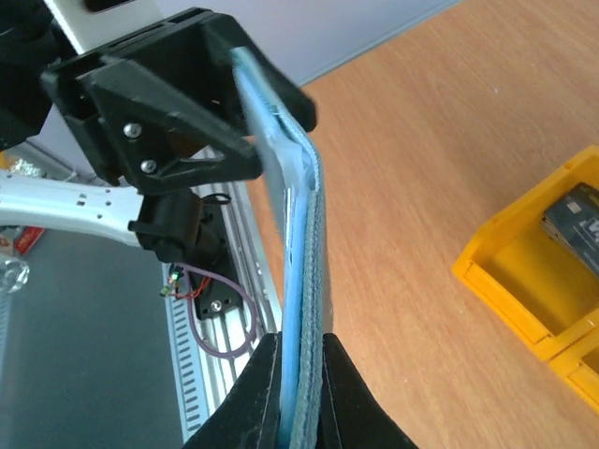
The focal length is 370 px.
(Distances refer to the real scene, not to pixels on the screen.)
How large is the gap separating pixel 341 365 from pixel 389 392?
1.226ft

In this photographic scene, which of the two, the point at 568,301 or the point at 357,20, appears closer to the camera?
the point at 568,301

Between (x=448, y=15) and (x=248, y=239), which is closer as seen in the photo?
(x=248, y=239)

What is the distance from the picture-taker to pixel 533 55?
0.512 meters

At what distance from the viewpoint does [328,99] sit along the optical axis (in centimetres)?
61.9

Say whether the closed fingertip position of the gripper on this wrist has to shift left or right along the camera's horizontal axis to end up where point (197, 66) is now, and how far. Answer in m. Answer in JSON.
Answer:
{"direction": "left", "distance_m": 0.054}

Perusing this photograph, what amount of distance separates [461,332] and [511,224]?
0.413ft

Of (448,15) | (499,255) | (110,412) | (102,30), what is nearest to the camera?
(102,30)

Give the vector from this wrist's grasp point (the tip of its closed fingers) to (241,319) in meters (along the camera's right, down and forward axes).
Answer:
(-0.075, 0.099, 0.404)

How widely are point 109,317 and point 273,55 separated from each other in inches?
20.72

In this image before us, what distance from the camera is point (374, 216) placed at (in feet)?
1.622

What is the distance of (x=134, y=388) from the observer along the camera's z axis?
0.510 metres

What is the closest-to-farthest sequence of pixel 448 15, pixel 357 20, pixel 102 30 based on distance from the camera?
1. pixel 102 30
2. pixel 448 15
3. pixel 357 20

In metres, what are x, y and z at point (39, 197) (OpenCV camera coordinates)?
(-0.291, -0.027, 0.413)

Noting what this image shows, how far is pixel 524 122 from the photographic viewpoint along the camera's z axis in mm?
474

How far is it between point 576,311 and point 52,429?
0.688m

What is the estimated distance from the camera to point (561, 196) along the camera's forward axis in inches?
15.21

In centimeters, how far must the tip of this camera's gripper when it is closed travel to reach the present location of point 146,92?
12.2

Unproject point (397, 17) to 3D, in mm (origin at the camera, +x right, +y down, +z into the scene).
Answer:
(182, -372, 663)

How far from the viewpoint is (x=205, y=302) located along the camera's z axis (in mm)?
517

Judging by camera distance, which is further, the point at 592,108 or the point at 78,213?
the point at 592,108

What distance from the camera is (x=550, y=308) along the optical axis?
0.372 m

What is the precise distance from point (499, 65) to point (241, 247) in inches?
18.08

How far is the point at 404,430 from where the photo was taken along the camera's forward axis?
37.7cm

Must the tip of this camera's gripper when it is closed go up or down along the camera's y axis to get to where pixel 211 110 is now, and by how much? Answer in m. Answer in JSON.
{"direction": "up", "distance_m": 0.099}

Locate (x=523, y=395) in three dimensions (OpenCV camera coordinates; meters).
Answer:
(0.220, 0.169, 0.354)

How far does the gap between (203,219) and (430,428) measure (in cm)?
41.3
